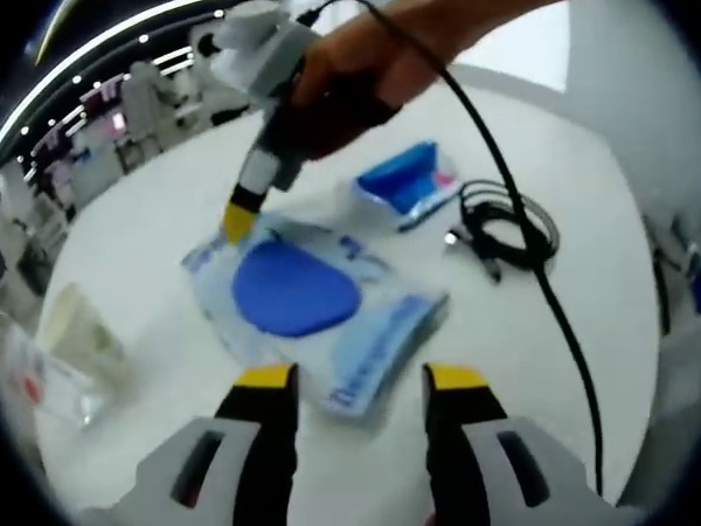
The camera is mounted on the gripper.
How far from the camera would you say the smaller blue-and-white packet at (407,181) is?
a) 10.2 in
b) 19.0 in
a) 10.2 in
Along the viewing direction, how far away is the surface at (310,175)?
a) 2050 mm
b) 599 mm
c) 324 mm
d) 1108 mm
c) 324 mm
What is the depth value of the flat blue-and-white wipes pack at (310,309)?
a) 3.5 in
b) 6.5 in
b) 6.5 in
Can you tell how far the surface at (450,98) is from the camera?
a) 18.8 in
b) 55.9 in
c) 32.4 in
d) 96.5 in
c) 32.4 in
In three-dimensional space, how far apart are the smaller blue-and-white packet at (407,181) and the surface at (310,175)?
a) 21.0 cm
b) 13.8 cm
b) 13.8 cm
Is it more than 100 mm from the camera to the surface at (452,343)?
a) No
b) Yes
b) Yes
